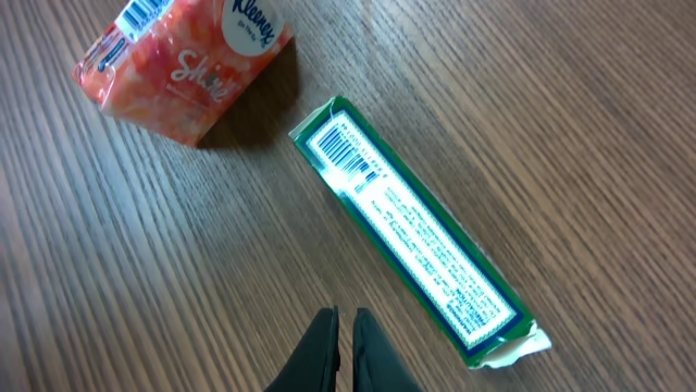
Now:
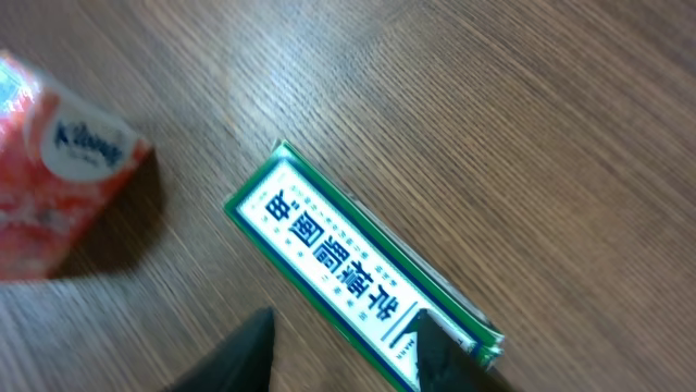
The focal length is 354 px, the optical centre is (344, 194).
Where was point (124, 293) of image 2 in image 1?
[259, 165]
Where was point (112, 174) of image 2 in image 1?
[261, 54]
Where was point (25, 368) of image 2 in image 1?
[177, 217]
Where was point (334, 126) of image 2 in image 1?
[474, 27]
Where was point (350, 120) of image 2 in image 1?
[492, 21]
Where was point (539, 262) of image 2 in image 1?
[683, 181]
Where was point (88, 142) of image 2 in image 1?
[254, 15]
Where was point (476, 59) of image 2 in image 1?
out of view
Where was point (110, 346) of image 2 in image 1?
[245, 209]
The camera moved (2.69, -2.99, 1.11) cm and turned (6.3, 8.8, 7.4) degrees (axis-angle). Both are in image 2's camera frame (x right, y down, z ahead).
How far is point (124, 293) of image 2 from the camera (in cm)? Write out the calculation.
Match in image 1: (259, 165)
Lens distortion: small
Without the rotation = (259, 165) rotated by (-6.3, -8.8, -7.4) degrees = (198, 219)
Parallax in x = 198 − 124 = 74 px
Pixels from centre = 198 − 344 = -146 px
Depth = (focal length × move right − pixels from centre × move ahead) / parallax = (354 × 2.69 − (-146) × 1.11) / 74 = (952.26 − (-162.06)) / 74 = 1114.32 / 74 = 15.1 cm
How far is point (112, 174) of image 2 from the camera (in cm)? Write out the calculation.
Match in image 1: (261, 54)
Lens distortion: small
Without the rotation = (261, 54) rotated by (-6.3, -8.8, -7.4) degrees = (190, 107)
Parallax in x = 190 − 112 = 78 px
Pixels from centre = 190 − 344 = -154 px
Depth = (focal length × move right − pixels from centre × move ahead) / parallax = (354 × 2.69 − (-154) × 1.11) / 78 = (952.26 − (-170.94)) / 78 = 1123.2 / 78 = 14.4 cm
